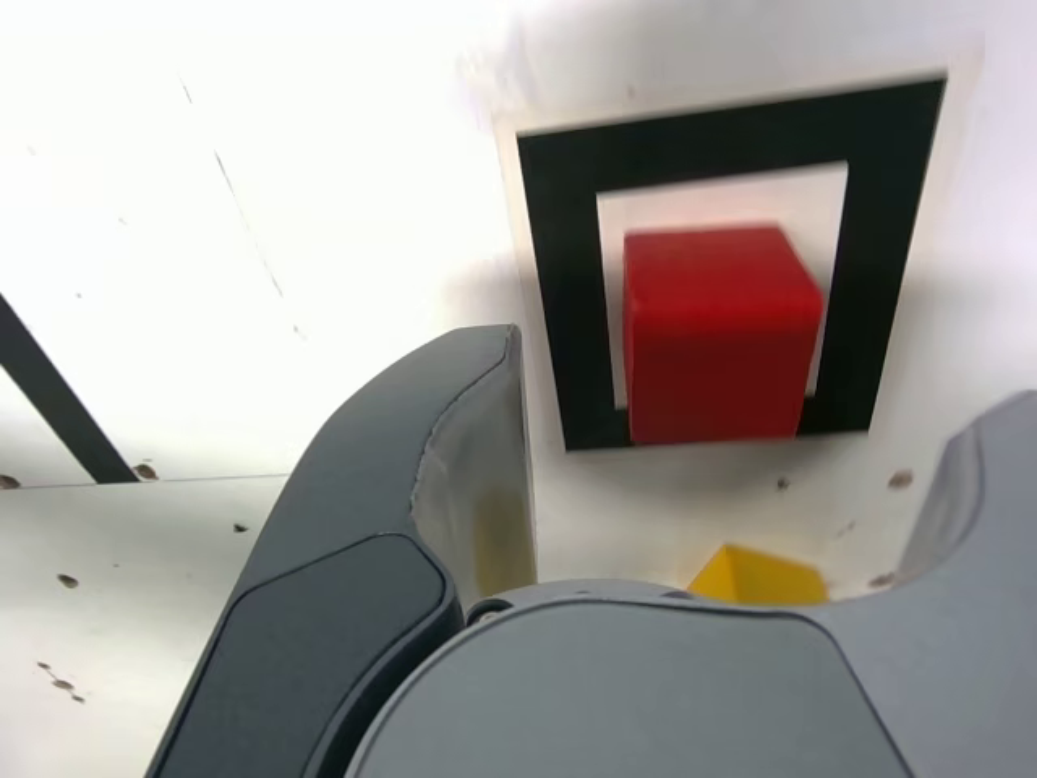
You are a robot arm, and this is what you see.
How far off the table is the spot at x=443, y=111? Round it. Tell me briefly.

Its height is 0.00m.

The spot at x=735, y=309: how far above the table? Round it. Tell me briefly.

It's 0.04m up.

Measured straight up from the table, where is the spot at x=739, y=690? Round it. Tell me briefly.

It's 0.13m up.

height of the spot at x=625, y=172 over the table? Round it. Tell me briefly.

Its height is 0.00m.

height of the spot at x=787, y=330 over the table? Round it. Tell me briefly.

Its height is 0.04m.

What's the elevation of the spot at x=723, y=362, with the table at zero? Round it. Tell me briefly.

Its height is 0.04m.

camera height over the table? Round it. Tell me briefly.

The camera is at 0.16m.

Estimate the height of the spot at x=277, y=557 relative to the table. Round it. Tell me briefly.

It's 0.12m up.

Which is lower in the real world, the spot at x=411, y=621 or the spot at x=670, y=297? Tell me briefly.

The spot at x=670, y=297 is lower.

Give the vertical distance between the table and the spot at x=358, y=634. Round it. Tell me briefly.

Its height is 0.13m.

